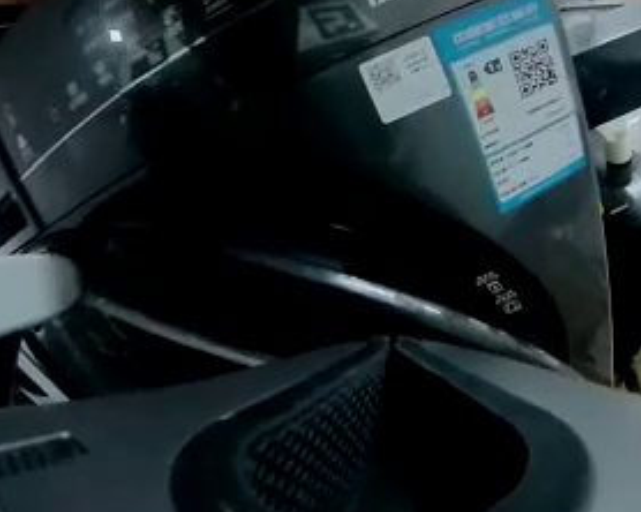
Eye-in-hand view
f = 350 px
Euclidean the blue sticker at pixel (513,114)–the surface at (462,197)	2.2 in
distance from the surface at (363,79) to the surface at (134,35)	5.1 in
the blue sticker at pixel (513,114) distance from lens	6.1 in
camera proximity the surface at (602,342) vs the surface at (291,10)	the surface at (291,10)
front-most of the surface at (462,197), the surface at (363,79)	the surface at (363,79)
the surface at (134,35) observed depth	6.3 in
